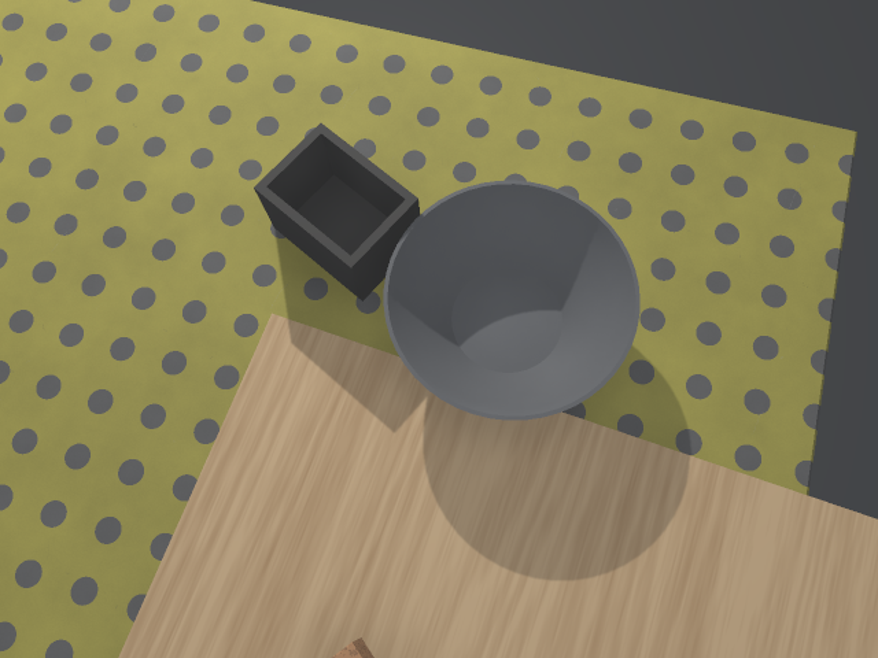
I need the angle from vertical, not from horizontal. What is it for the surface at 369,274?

about 0 degrees

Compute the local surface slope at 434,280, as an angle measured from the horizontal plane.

about 48 degrees

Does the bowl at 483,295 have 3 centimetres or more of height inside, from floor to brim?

yes

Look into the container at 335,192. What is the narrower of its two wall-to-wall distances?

about 5 centimetres

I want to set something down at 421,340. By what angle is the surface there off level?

about 50 degrees

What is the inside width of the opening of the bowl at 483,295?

about 14 centimetres

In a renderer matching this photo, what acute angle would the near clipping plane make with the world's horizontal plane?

about 18 degrees

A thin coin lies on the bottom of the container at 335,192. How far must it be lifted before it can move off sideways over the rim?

about 5 centimetres

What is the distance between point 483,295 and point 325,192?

about 13 centimetres

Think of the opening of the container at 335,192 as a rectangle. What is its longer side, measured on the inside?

about 7 centimetres

